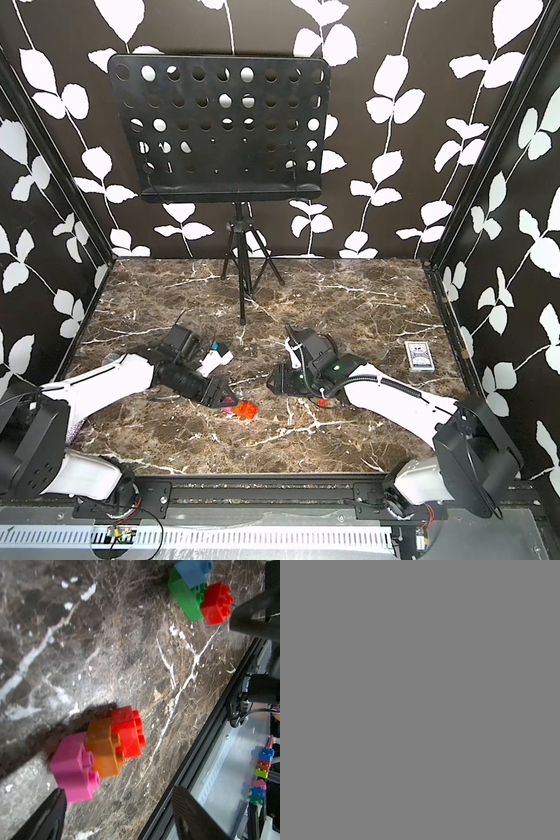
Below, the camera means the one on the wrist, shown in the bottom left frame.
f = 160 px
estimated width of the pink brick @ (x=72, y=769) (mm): 26
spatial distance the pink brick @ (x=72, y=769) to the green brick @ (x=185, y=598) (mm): 214
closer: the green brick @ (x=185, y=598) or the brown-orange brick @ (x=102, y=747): brown-orange brick
